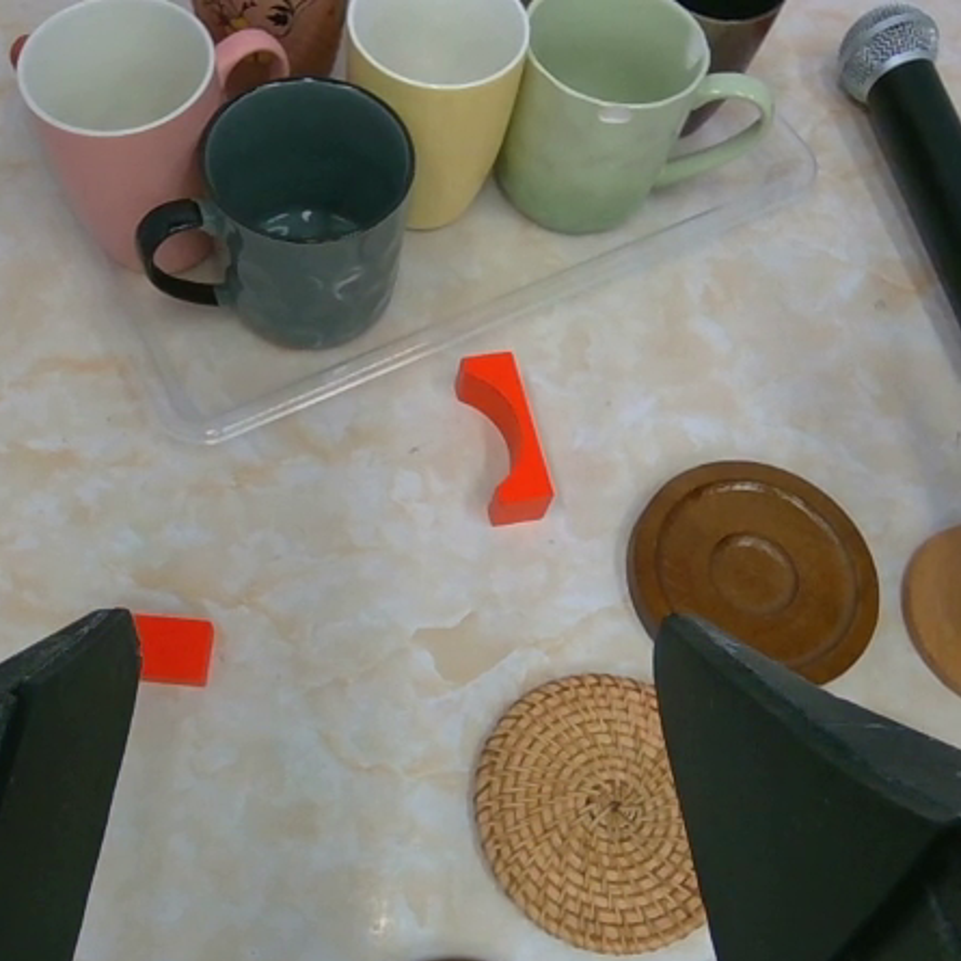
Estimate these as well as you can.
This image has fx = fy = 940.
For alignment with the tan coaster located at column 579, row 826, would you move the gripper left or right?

right

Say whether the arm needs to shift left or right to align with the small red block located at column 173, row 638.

left

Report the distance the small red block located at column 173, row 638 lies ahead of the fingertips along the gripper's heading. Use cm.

12.7cm

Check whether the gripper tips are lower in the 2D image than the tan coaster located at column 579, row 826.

no

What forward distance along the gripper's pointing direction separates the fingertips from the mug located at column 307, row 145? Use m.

0.328m

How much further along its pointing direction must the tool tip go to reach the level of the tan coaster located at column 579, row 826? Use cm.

6.2cm

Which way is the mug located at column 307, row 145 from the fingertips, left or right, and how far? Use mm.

38mm left

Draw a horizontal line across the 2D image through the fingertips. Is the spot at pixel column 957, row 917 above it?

no

